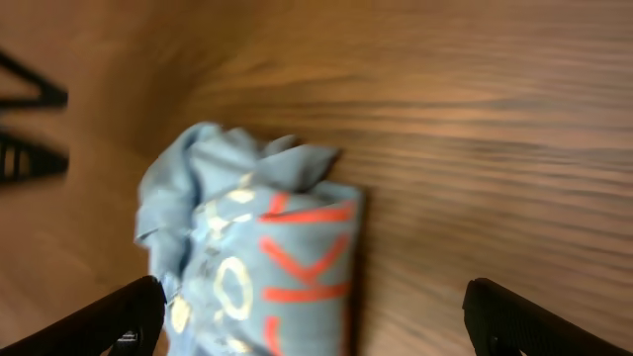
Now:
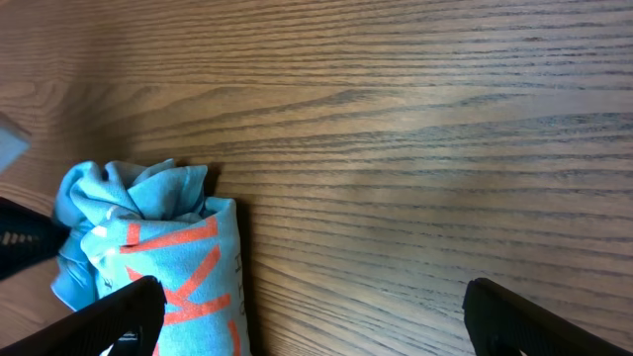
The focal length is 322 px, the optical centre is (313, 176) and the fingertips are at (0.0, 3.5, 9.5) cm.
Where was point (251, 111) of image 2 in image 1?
[386, 103]
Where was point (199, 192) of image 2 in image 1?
[319, 174]
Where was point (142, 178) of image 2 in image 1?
[274, 150]
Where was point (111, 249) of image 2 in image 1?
[246, 216]
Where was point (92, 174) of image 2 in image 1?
[219, 137]
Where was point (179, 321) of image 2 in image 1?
[304, 300]
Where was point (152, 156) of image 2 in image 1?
[262, 130]
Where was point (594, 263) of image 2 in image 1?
out of view
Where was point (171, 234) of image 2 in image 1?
[313, 211]
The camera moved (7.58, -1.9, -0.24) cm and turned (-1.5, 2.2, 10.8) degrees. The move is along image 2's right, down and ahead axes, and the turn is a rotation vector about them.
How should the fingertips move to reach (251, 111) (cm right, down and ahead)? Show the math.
In image 1: (386, 103)
Lens distortion: small
Corrected for the turn = (386, 103) rotated by (1.5, -2.2, -10.8) degrees = (358, 83)
Shift in x = 358 − 251 = 107 px
Pixels from centre = 358 − 313 = 45 px
Depth = (focal length × move right − pixels from centre × move ahead) ÷ shift = (322 × 7.58 − 45 × (-0.24)) ÷ 107 = (2440.76 − (-10.8)) ÷ 107 = 2451.56 ÷ 107 = 22.9 cm
Right of the camera = (x − centre x) × depth ÷ focal length = (251 − 313) × 22.9 ÷ 322 = -4.4 cm
Down from the camera = (y − centre y) × depth ÷ focal length = (111 − 176) × 22.9 ÷ 322 = -4.6 cm
Offset = (right, down, depth) − fingertips = (-4.4, -4.6, 22.9) − (0.0, 3.5, 9.5) = (-4.4, -8.1, 13.4) cm
Is that point where the fingertips would close? no
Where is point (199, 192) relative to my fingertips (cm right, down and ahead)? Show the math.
In image 1: (319, 174)
Lens distortion: small
Corrected for the turn = (319, 174) rotated by (1.5, -2.2, -10.8) degrees = (305, 166)
Shift in x = 305 − 199 = 106 px
Pixels from centre = 305 − 313 = -8 px
Depth = (focal length × move right − pixels from centre × move ahead) ÷ shift = (322 × 7.58 − (-8) × (-0.24)) ÷ 106 = (2440.76 − 1.92) ÷ 106 = 2438.84 ÷ 106 = 23.0 cm
Right of the camera = (x − centre x) × depth ÷ focal length = (199 − 313) × 23.0 ÷ 322 = -8.1 cm
Down from the camera = (y − centre y) × depth ÷ focal length = (192 − 176) × 23.0 ÷ 322 = 1.1 cm
Offset = (right, down, depth) − fingertips = (-8.1, 1.1, 23.0) − (0.0, 3.5, 9.5) = (-8.1, -2.4, 13.5) cm
Is that point where the fingertips would close? no
